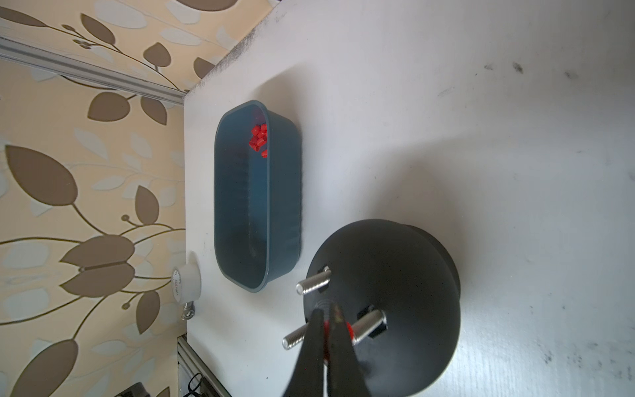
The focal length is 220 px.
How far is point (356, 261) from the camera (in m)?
0.150
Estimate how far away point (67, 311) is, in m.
0.562
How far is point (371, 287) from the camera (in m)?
0.139
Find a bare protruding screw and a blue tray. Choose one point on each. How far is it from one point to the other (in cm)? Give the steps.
Bare protruding screw: pixel (316, 282), depth: about 15.0 cm
Blue tray: pixel (256, 184), depth: about 41.6 cm
Difference across the image: about 14.0 cm
Depth difference = 41.6 - 15.0 = 26.6 cm
Total distance = sqrt(difference across the image^2 + depth difference^2) = sqrt(14.0^2 + 26.6^2) = 30.1 cm
